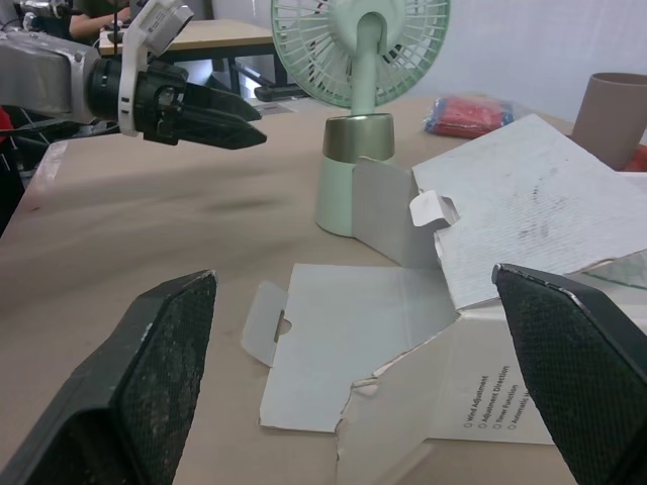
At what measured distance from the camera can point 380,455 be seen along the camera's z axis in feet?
0.55

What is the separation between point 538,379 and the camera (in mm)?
82

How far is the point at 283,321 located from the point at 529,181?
0.547 feet

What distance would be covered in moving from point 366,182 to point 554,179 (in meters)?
0.15

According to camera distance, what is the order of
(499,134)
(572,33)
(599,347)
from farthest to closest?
(572,33), (499,134), (599,347)

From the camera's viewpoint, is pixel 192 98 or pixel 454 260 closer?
pixel 454 260

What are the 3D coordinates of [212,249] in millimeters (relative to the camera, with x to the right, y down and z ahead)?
(-95, 2, 335)

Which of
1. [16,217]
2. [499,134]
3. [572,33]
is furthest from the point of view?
[572,33]

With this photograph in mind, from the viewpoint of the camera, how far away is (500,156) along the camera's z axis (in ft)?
0.73

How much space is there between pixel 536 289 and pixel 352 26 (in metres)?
0.25

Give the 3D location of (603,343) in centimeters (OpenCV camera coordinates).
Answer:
(4.5, 1.6, 6.4)

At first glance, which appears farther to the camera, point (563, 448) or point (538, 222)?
point (538, 222)

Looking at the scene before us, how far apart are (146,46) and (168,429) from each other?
310mm

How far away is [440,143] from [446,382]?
44.5cm

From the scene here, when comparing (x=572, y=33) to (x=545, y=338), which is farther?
(x=572, y=33)

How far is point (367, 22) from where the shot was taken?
10.83 inches

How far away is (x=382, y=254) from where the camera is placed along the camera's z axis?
33.0cm

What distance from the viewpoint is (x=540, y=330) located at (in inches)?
3.18

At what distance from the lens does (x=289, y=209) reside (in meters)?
0.40

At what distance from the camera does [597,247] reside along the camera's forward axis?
14.0 cm

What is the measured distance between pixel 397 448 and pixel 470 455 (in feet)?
0.13

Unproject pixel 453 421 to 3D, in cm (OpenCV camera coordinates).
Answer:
(6.0, 8.1, 18.3)

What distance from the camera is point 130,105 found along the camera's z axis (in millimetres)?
303
